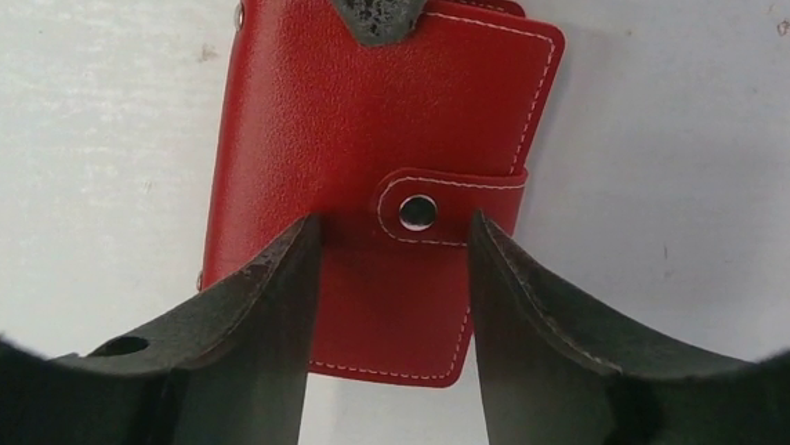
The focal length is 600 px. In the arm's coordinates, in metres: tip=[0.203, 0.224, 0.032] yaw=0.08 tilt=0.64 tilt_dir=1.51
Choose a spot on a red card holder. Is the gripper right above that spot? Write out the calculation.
Red card holder: pixel (362, 129)
Going straight down, the gripper lands at: (392, 228)
Gap right in the image: about -0.008 m
Gap up in the image: about 0.026 m
Image right, in the arm's axes = (cos(yaw), sin(yaw)) = (cos(0.08), sin(0.08)) = (0.997, 0.080)
Image up, in the arm's axes = (-sin(yaw), cos(yaw)) = (-0.080, 0.997)
Move = gap right * image right + gap up * image up = -0.008 * (0.997, 0.080) + 0.026 * (-0.080, 0.997) = (-0.010, 0.025) m
New position = tip + move = (0.203, 0.224) + (-0.010, 0.025) = (0.193, 0.249) m
Distance to move = sqrt((-0.010)^2 + 0.025^2) = 0.027 m
Lined up (within 0.02 m)? 0.027 >= 0.02, so no
